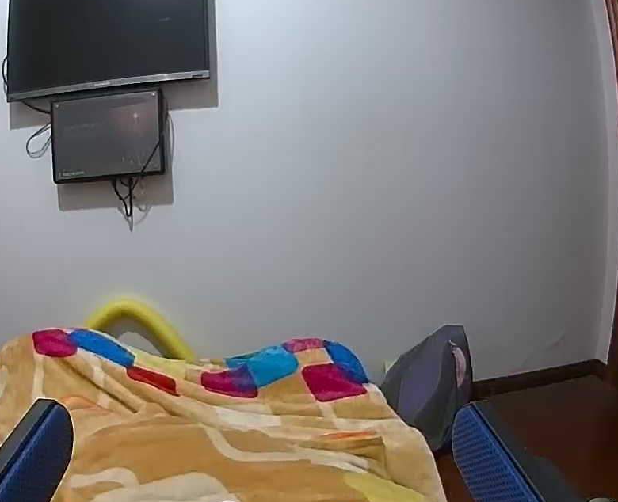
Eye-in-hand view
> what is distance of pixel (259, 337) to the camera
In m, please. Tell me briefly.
I'd say 1.75 meters.
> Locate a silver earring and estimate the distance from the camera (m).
I can't answer that: there isn't a silver earring in the photo.
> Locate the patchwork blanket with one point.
(195, 440)
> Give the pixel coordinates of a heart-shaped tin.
I can't tell, because I don't see any heart-shaped tin.
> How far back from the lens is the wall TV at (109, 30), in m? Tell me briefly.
1.44 meters or so.
